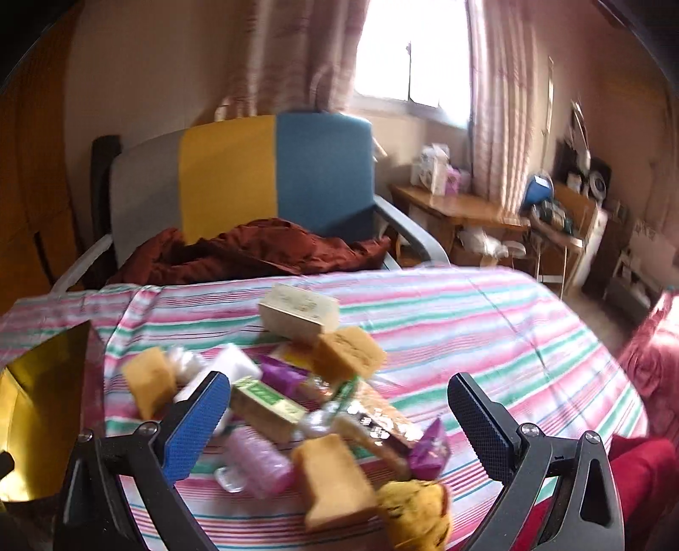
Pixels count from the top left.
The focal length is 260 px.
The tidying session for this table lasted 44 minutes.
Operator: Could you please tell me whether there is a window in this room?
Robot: Yes, there is.
Operator: Please report the distance between the lens and the cream rectangular box at [299, 314]. (in inches)
Robot: 12.8 in.
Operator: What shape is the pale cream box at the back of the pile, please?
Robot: A rectangular block
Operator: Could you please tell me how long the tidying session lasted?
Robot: The tidying session lasted 44 minutes.
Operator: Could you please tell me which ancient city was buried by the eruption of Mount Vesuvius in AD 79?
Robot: Pompeii was buried by the eruption of Mount Vesuvius in AD 79.
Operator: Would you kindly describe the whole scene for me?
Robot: A pile of small boxes, wrapped packets and tan blocks sits on a cloth-covered surface, with two gripper fingers reaching in from the bottom. Behind it is a chair with a reddish-brown cloth on it. Further back, daylight comes into the room, and a wooden desk holds various items.
